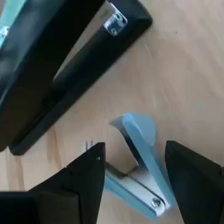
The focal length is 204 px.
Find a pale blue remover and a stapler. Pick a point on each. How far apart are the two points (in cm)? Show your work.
Pale blue remover: at (139, 160), depth ~ 10.3 cm
Stapler: at (52, 72), depth ~ 12.2 cm
Offset in the image plane ~ 7.0 cm
Depth offset = 12.2 - 10.3 = 1.9 cm
Total distance = sqrt(offset in the image plane**2 + depth offset**2) = sqrt(7.0**2 + 1.9**2) = 7.3 cm
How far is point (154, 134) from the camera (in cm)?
11.7
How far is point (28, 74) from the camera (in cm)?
11.7
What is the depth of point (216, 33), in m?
0.112
